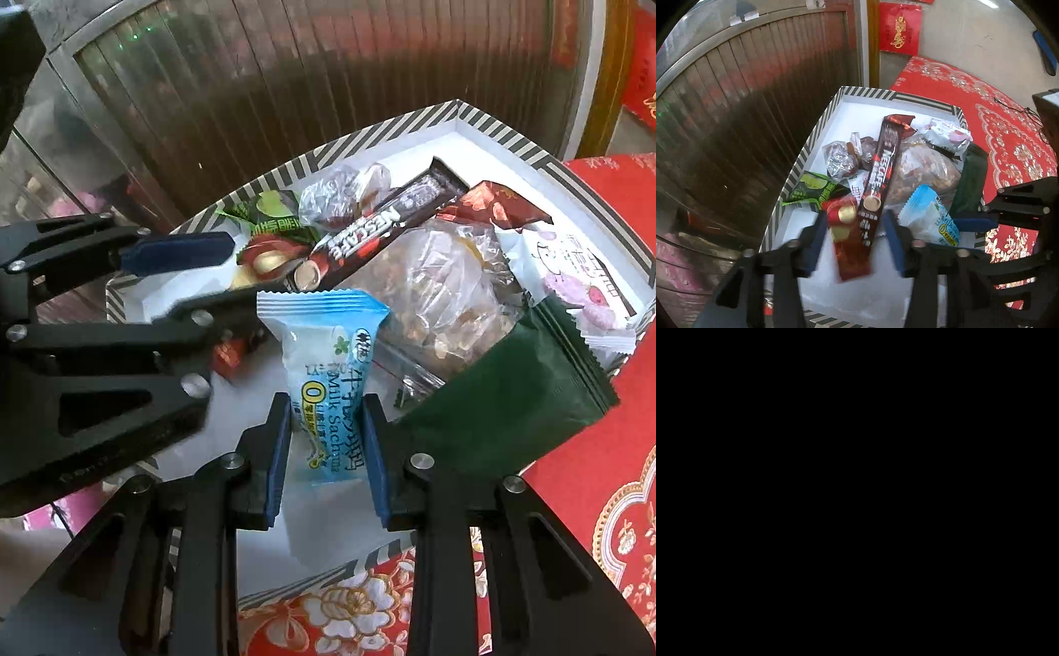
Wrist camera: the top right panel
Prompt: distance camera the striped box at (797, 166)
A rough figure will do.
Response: 17 centimeters

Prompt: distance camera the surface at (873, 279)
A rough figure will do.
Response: 13 centimeters

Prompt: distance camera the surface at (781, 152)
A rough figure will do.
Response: 33 centimeters

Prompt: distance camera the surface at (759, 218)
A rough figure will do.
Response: 31 centimeters

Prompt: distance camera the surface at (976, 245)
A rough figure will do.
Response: 12 centimeters

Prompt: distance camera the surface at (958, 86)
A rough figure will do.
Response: 33 centimeters

